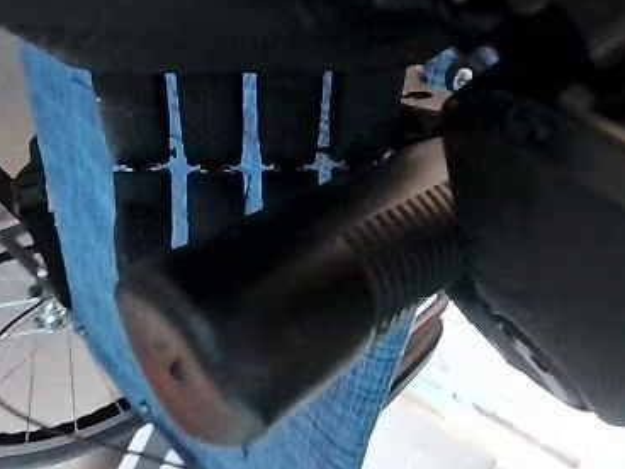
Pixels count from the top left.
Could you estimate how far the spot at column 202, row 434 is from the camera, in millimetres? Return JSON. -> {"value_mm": 85}
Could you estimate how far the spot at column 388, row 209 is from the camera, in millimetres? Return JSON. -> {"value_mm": 80}
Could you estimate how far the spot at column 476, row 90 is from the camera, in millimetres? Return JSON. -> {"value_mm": 63}
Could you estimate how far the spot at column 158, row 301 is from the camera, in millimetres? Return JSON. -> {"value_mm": 77}
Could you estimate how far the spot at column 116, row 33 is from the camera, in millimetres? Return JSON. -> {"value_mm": 54}
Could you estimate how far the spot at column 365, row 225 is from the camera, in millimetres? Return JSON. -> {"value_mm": 89}
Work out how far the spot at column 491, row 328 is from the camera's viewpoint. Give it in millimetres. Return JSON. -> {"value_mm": 86}
